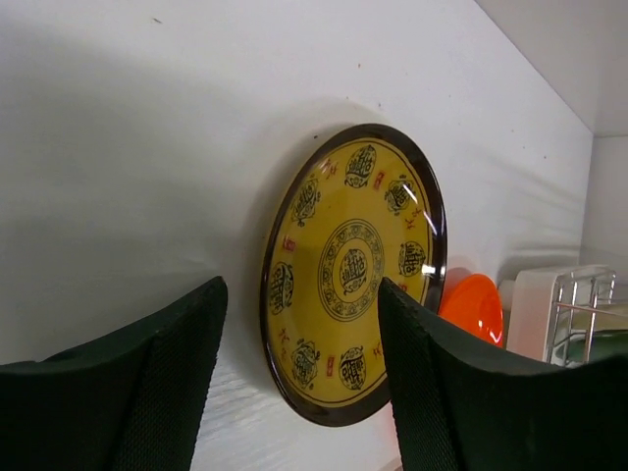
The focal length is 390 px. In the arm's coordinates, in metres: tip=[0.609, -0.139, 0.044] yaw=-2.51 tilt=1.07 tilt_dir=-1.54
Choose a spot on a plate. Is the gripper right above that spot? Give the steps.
Plate: at (353, 270)
Spot straight below the gripper: (273, 277)
Offset right in the picture: about 0.059 m
Offset up in the picture: about -0.004 m
Picture right, in the arm's axes = (cos(yaw), sin(yaw)) = (cos(-2.51), sin(-2.51)) = (-0.807, -0.590)
Picture up, in the arm's axes = (-sin(yaw), cos(yaw)) = (0.590, -0.807)
Move = offset right * picture right + offset up * picture up = 0.059 * (-0.807, -0.590) + (-0.004) * (0.590, -0.807) = (-0.050, -0.032) m
New position = tip + move = (0.609, -0.139) + (-0.050, -0.032) = (0.559, -0.171) m
Length of the move = sqrt((-0.050)^2 + (-0.032)^2) = 0.059 m
Lined up (within 0.02 m)? 0.059 >= 0.02, so no
